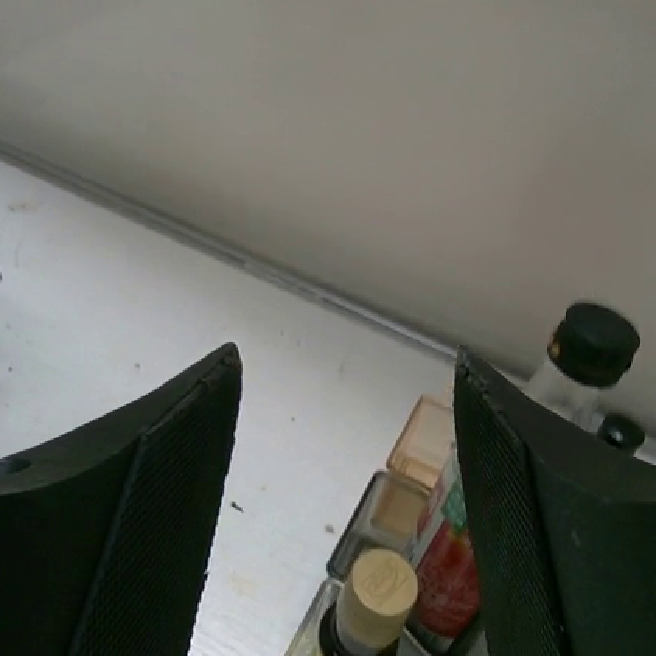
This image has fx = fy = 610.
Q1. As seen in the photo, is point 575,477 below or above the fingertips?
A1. below

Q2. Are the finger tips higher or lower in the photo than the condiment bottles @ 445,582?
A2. higher

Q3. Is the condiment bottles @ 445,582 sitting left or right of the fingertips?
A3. right

